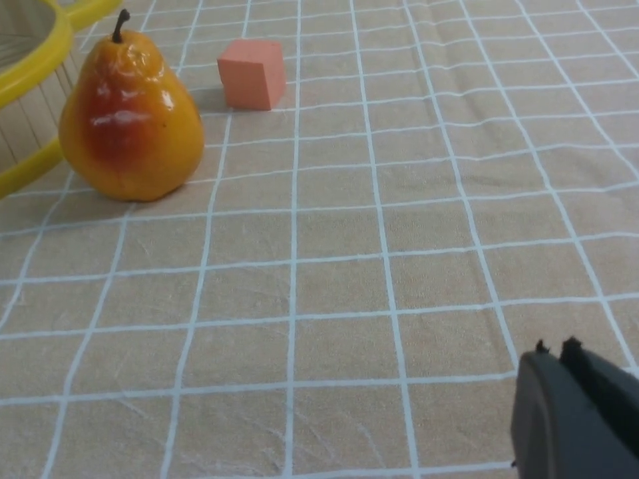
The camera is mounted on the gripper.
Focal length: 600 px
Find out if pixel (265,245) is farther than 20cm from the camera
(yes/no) Yes
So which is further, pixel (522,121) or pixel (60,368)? pixel (522,121)
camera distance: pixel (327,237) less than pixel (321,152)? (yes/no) Yes
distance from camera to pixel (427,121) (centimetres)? 40.4
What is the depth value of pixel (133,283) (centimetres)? 31.3
